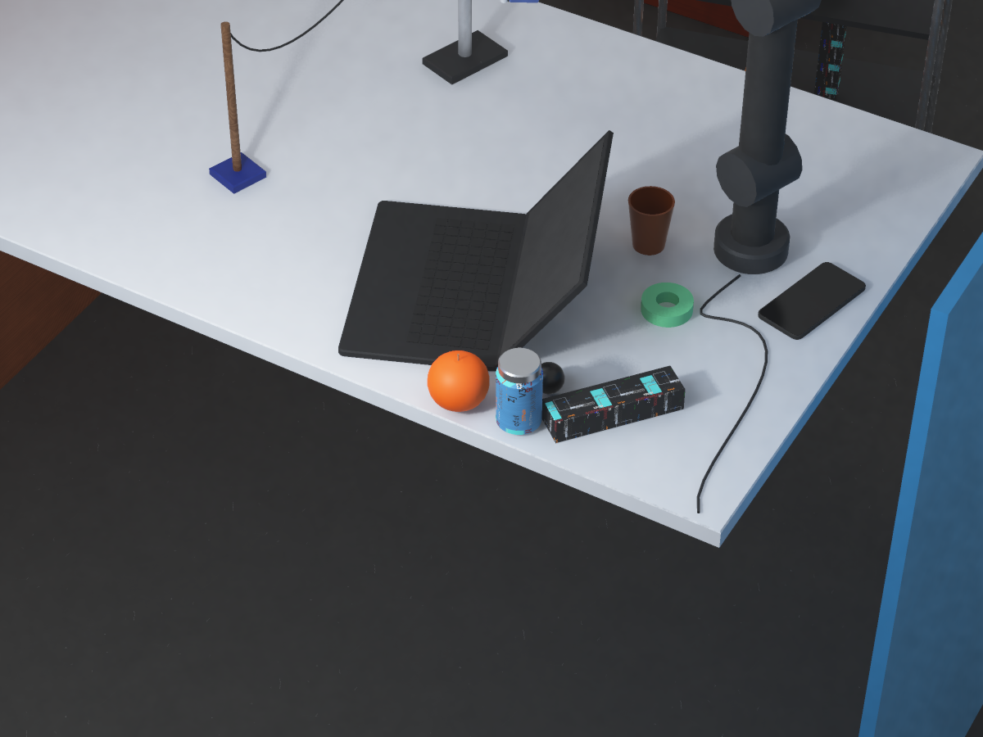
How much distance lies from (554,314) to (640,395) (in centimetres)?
15.5

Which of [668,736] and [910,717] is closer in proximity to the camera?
[910,717]

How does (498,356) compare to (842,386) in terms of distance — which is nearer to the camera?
(498,356)

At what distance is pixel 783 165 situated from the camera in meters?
3.367

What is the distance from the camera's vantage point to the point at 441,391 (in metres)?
3.217

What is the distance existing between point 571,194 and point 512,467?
0.988 m

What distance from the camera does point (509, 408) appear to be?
3.192m

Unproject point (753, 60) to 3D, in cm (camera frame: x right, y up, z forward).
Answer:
(34.3, 40.5, 324.9)

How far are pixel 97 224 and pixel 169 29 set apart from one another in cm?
48.1

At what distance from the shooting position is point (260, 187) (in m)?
3.598

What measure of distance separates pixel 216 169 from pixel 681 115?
703 mm

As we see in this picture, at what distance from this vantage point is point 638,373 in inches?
130.58

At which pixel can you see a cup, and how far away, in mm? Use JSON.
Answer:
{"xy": [650, 219], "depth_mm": 3436}

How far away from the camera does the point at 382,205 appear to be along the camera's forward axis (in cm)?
355.1

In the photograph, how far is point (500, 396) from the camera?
3191 millimetres

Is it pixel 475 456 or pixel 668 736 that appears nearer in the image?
pixel 668 736

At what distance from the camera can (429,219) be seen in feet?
11.582

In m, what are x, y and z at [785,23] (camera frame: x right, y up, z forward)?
(0.379, 0.444, 3.184)

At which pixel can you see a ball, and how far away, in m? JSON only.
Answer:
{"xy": [552, 377], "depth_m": 3.257}
